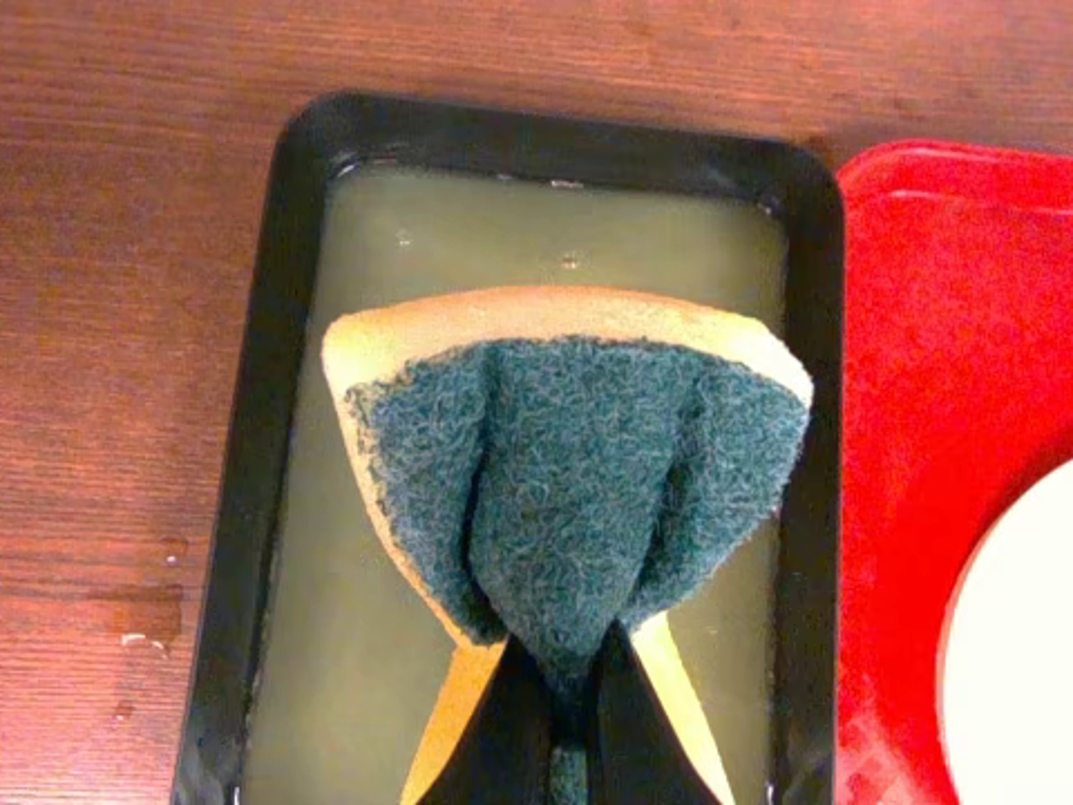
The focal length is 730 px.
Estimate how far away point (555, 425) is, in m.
0.07
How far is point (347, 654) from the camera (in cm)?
24.5
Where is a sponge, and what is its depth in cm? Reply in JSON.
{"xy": [577, 417], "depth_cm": 7.3}
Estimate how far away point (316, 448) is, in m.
0.26
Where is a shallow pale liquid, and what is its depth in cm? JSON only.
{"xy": [432, 233], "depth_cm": 27.1}
